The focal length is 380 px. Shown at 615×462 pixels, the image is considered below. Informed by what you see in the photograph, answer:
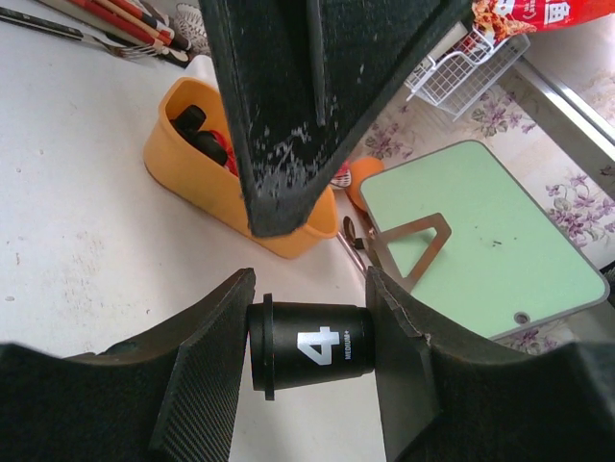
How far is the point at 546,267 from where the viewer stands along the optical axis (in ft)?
1.632

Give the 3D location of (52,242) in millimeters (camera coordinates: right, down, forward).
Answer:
(-190, 6, 275)

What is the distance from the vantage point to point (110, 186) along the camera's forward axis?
0.348 metres

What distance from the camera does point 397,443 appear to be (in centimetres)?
9.0

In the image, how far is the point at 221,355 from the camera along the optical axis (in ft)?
0.316

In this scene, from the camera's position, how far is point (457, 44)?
54.2 cm

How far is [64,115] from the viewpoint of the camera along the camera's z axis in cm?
36.3

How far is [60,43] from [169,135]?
21.0 cm

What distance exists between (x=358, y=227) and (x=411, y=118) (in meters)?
0.257

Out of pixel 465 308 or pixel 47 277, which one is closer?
pixel 47 277

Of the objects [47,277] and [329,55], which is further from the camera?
[47,277]

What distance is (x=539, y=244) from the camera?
51.8 centimetres

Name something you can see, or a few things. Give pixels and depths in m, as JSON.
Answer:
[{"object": "black capsule", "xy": [312, 345], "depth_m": 0.125}]

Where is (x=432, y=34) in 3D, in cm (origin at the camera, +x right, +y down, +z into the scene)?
(3.0, -4.9, 9.2)

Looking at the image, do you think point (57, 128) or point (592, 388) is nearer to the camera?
point (592, 388)

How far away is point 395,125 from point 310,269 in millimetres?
430

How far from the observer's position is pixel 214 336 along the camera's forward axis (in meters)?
0.091

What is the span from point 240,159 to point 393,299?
0.056 metres
